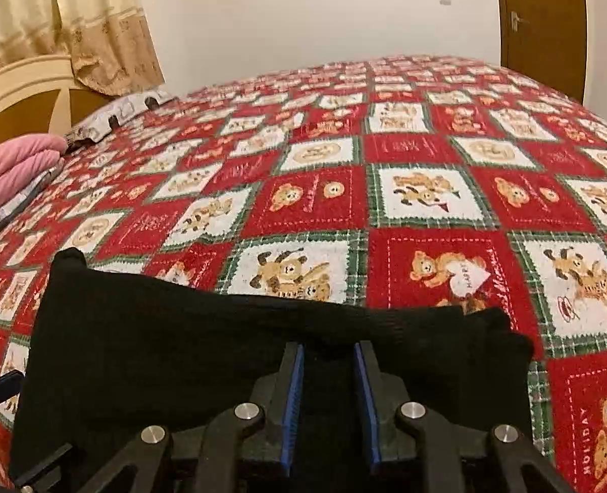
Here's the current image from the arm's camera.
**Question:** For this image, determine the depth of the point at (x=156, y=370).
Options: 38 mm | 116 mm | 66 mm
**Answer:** 116 mm

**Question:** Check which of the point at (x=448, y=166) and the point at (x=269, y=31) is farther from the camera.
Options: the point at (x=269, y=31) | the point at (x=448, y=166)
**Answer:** the point at (x=269, y=31)

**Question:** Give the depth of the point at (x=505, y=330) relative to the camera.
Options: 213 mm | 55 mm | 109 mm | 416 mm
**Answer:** 109 mm

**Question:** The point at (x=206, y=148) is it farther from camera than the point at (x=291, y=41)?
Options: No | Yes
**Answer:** No

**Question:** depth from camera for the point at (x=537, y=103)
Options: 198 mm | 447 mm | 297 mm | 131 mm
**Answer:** 447 mm

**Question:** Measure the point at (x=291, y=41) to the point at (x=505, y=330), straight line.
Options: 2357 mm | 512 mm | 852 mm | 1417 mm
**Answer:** 2357 mm

